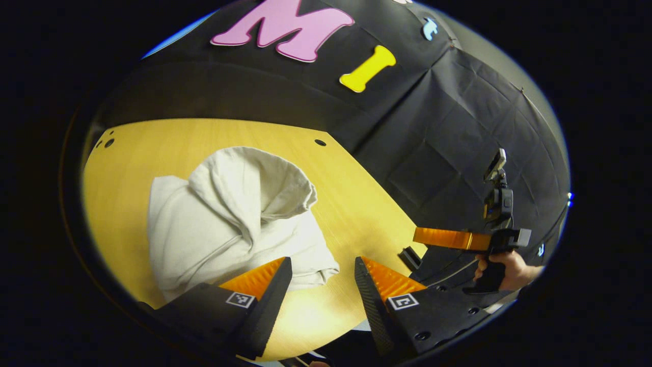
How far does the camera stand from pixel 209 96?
0.323 metres

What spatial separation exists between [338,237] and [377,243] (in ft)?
0.435

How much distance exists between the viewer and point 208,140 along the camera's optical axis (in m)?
0.342

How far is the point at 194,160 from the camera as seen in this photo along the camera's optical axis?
0.905 ft

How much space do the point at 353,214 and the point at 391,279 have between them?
0.354m

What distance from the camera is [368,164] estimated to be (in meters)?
0.778

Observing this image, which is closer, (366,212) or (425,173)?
(366,212)

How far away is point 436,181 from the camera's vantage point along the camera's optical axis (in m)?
0.694

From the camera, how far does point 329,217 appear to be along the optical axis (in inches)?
14.93

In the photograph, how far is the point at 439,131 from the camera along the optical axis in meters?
0.603

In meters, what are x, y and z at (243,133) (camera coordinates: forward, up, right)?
(0.460, 0.197, -0.271)

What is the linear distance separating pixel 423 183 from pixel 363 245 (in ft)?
1.886

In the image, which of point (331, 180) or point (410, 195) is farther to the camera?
point (410, 195)

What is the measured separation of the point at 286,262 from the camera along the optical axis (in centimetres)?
12.6

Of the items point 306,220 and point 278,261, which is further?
point 306,220

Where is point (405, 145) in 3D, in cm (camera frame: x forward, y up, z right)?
(67.9, 21.6, 37.1)

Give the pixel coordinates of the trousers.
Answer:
(229, 219)

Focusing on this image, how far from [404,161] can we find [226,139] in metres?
0.749
